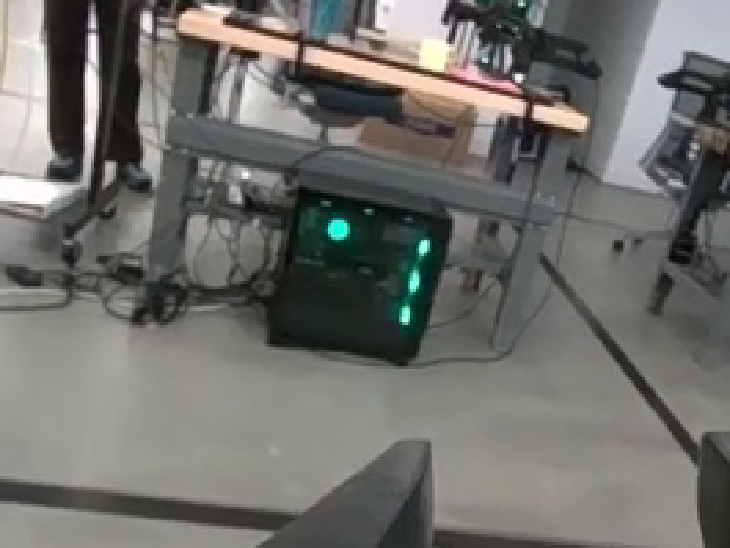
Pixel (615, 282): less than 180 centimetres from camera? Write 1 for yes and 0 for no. 0
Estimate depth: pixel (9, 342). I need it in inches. About 92 inches.
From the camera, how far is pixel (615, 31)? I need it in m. About 5.18 metres.
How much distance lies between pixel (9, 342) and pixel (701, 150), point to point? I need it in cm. About 262 centimetres.
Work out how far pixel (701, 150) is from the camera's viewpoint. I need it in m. About 3.51 metres.
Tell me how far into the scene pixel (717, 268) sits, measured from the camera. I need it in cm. About 365 centimetres.
